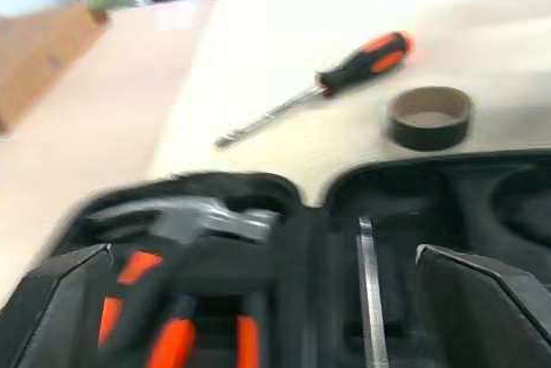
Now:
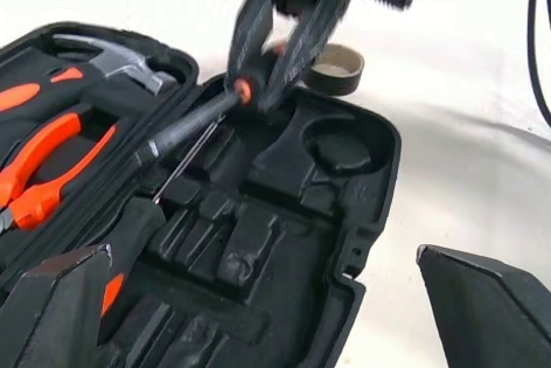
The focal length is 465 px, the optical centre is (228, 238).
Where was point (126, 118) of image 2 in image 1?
[255, 296]
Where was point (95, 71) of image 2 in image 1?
[168, 244]
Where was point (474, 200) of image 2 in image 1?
out of view
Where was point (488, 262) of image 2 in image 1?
on the gripper
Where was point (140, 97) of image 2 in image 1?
[248, 255]
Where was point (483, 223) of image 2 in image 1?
out of view
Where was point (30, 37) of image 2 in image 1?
[68, 233]
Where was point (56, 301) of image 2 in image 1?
on the gripper
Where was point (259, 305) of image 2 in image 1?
out of view
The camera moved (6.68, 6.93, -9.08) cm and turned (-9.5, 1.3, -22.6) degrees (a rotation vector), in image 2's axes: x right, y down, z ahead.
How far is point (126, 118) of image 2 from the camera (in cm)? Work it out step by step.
In image 1: (255, 296)
Lens distortion: small
Corrected for the turn = (255, 296) rotated by (9.5, -1.3, 22.6) degrees = (235, 224)
Shift in x = 235 - 126 = 109 px
Pixels from centre = 235 - 228 = 7 px
Depth = (focal length · move right - pixels from centre · move ahead) / shift = (465 · 6.68 - 7 · (-9.08)) / 109 = (3106.2 - (-63.56)) / 109 = 3169.76 / 109 = 29.1 cm
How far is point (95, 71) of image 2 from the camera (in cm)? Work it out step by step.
In image 1: (168, 244)
Lens distortion: small
Corrected for the turn = (168, 244) rotated by (9.5, -1.3, 22.6) degrees = (174, 142)
Shift in x = 174 - 95 = 79 px
Pixels from centre = 174 - 228 = -54 px
Depth = (focal length · move right - pixels from centre · move ahead) / shift = (465 · 6.68 - (-54) · (-9.08)) / 79 = (3106.2 - 490.32) / 79 = 2615.88 / 79 = 33.1 cm
